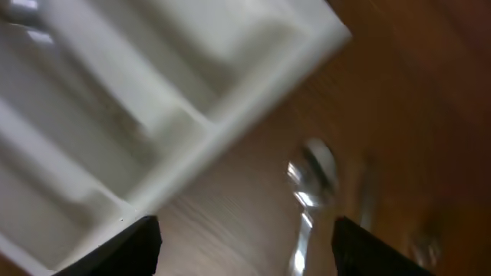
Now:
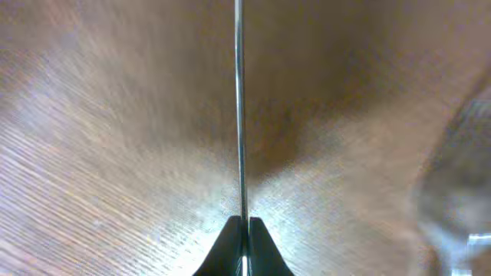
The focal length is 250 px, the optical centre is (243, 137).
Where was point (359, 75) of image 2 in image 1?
[398, 178]
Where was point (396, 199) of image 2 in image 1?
[401, 229]
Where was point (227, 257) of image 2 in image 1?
on the gripper
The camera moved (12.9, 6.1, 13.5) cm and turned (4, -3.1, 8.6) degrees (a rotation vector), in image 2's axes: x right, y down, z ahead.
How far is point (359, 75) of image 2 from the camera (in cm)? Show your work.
In image 1: (398, 178)
Lens distortion: small
Corrected for the turn = (398, 178) rotated by (-4, 3.1, -8.6) degrees = (425, 172)
Parallax in y = 172 - 75 = 97 px
Pixels from centre = 172 - 137 = 35 px
Depth = (focal length × move down - pixels from centre × move ahead) / parallax = (250 × 6.1 - 35 × 13.5) / 97 = (1525 - 472.5) / 97 = 1052.5 / 97 = 10.9 cm
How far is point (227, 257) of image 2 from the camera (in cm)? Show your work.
In image 1: it moves with the camera, so can't triangulate
Depth ≈ 6.3 cm
